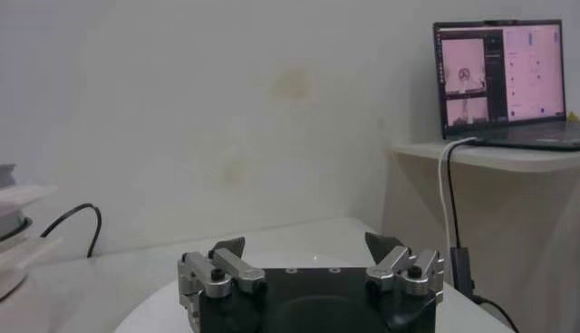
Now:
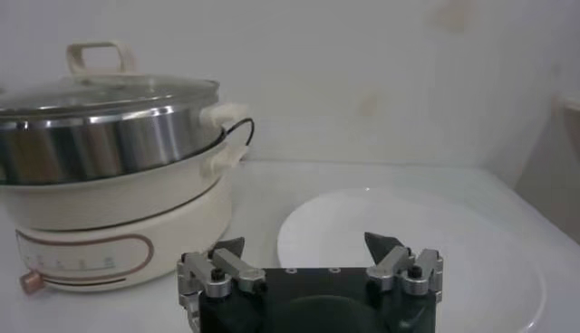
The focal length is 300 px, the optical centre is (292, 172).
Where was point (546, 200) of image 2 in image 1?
[407, 236]
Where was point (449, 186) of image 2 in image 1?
[319, 240]
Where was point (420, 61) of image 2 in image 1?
[270, 126]
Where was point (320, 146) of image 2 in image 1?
[185, 223]
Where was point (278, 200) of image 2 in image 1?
[125, 298]
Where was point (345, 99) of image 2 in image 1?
[204, 169]
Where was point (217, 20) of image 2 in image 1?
[39, 99]
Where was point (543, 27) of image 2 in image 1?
[361, 93]
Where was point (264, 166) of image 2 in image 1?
[117, 259]
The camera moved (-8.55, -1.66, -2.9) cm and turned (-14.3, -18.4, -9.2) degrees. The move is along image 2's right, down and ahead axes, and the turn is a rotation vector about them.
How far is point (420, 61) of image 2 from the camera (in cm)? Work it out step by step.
Same point in image 1: (270, 126)
Lens distortion: small
Without the rotation = (270, 126) rotated by (14.3, 18.4, 9.2) degrees = (385, 46)
Parallax in x = 385 - 420 = -35 px
Pixels from centre = 385 - 292 = 93 px
Depth = (focal length * move right - pixels from centre * move ahead) / parallax = (300 * (-8.55) - 93 * (-2.9)) / (-35) = (-2565 - (-269.7)) / (-35) = -2295.3 / (-35) = 65.6 cm
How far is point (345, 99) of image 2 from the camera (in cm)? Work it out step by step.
Same point in image 1: (204, 169)
Lens distortion: small
Without the rotation = (204, 169) rotated by (14.3, 18.4, 9.2) degrees = (309, 87)
Parallax in x = 309 - 345 = -36 px
Pixels from centre = 309 - 292 = 17 px
Depth = (focal length * move right - pixels from centre * move ahead) / parallax = (300 * (-8.55) - 17 * (-2.9)) / (-36) = (-2565 - (-49.3)) / (-36) = -2515.7 / (-36) = 69.9 cm
